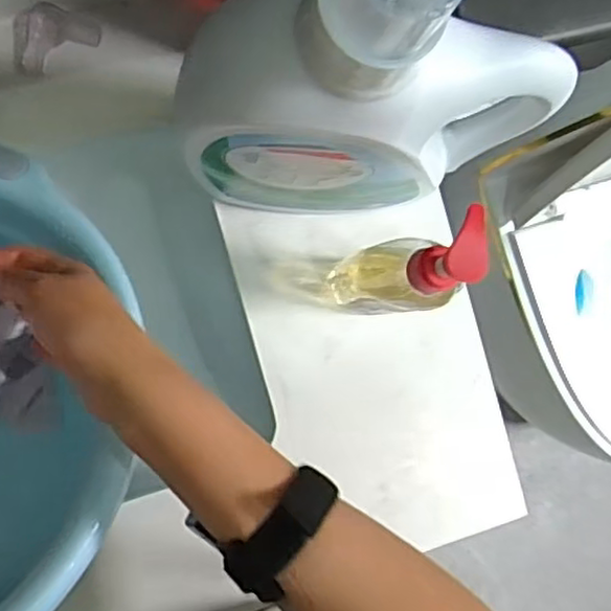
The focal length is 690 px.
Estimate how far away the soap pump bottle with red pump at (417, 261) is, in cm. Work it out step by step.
Edges: (335, 304), (489, 239)
Real span ≈ 10.9 cm
Span in pixels = √((489 − 335)² + (304 − 239)²) = 167 px
Distance = focal length × real span ÷ span in pixels = 690 × 10.9 ÷ 167 = 45.0 cm
